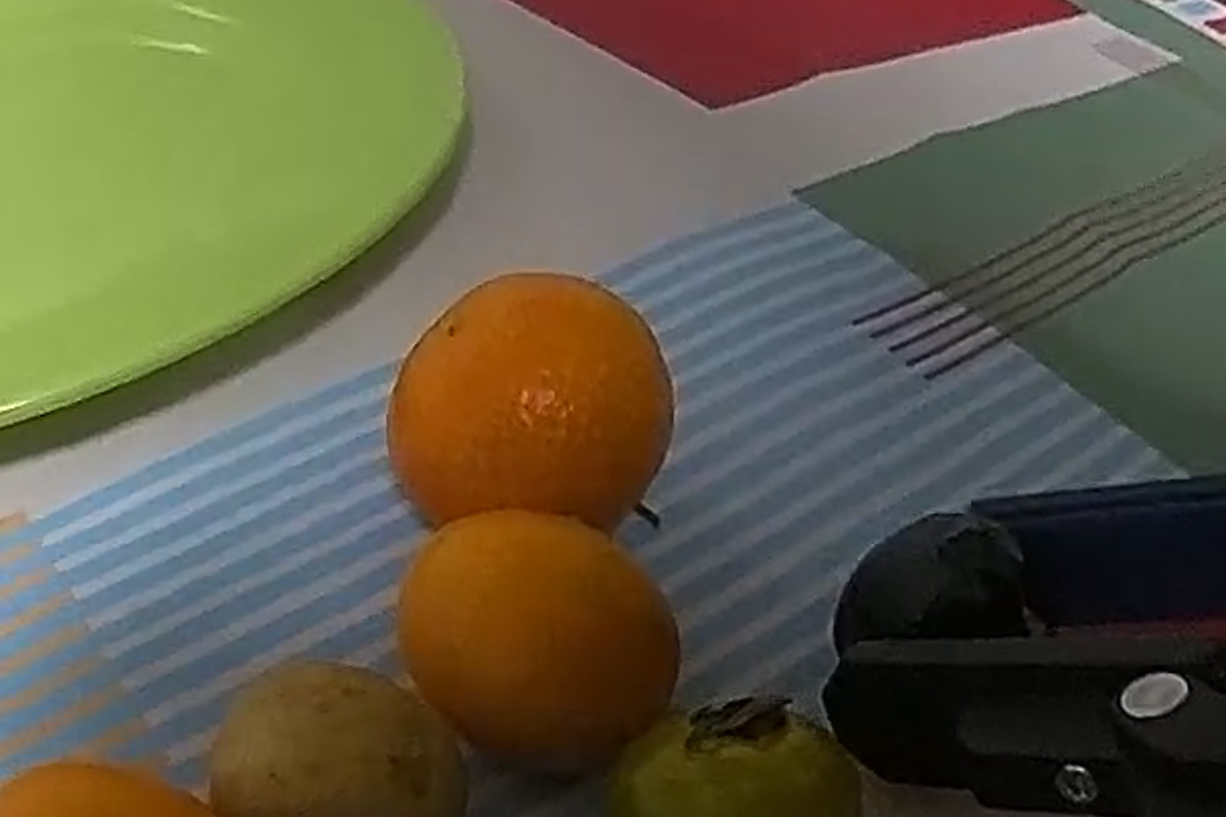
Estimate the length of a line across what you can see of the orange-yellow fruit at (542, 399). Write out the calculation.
Actual span ≈ 3.7 cm
Edges: (391, 396), (673, 403)
Span in pixels = √((673 − 391)² + (403 − 396)²) = 282 px
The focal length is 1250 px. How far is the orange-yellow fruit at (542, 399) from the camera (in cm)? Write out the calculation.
Depth = focal length × actual span ÷ span in pixels = 1250 × 3.7 ÷ 282 = 16.4 cm
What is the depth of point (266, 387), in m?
0.20
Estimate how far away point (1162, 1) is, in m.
0.35
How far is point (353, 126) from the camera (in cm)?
23.4
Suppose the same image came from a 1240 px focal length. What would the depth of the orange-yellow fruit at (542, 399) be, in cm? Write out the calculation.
Depth = focal length × actual span ÷ span in pixels = 1240 × 3.7 ÷ 282 = 16.3 cm
